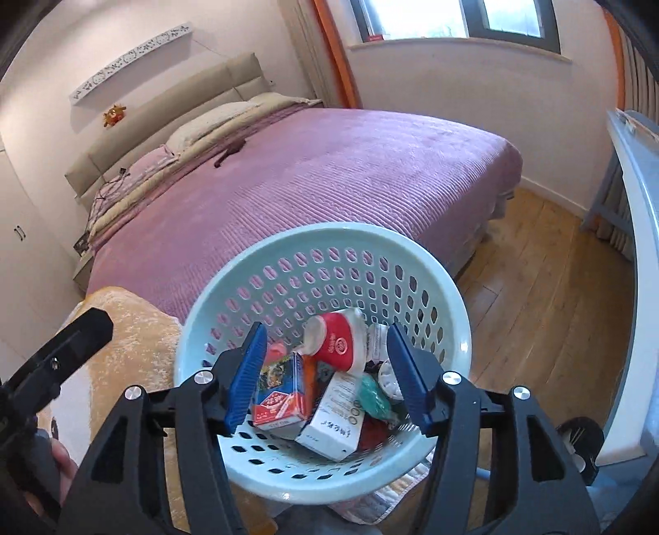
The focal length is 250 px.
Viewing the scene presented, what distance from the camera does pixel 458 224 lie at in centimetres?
60.2

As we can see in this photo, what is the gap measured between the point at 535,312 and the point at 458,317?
897mm

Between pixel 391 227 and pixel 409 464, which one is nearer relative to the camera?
pixel 409 464

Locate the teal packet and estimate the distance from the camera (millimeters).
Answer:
(372, 394), 240 millimeters

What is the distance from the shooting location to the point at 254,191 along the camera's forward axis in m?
0.775

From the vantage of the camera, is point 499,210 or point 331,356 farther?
point 499,210

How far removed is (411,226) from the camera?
19.98 inches

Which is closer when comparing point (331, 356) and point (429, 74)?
point (331, 356)

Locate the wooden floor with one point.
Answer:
(548, 288)

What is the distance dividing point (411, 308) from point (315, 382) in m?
0.139

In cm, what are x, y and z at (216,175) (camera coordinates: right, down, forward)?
(-51.0, -41.6, 101.4)

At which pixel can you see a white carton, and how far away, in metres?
[334, 420], 0.219 metres

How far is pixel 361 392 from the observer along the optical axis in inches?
10.00

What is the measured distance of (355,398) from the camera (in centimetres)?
25.3

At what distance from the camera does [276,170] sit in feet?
2.736

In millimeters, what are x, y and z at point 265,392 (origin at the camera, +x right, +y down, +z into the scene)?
(-72, 140, 252)

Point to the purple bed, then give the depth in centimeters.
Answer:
(330, 172), 72.0 centimeters

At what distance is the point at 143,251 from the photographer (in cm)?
77.2

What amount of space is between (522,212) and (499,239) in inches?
11.82

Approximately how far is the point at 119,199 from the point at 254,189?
3.441ft

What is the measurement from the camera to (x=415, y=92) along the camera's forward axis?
52.94 inches

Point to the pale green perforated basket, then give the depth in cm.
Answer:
(449, 329), 16.8 cm
